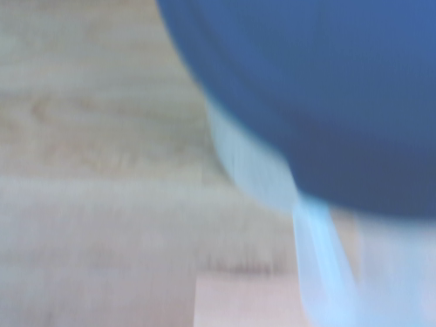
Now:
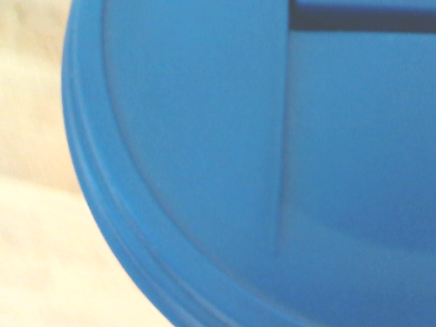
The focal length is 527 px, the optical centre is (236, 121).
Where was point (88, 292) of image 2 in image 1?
out of view
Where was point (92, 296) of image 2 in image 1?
out of view
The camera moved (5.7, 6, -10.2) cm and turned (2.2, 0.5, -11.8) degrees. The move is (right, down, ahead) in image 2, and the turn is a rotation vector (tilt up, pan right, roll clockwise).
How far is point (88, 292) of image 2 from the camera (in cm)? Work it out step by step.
In image 1: out of view, so can't triangulate
Depth ≈ 36.6 cm
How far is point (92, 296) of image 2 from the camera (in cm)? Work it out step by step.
In image 1: out of view, so can't triangulate
Depth ≈ 36.5 cm
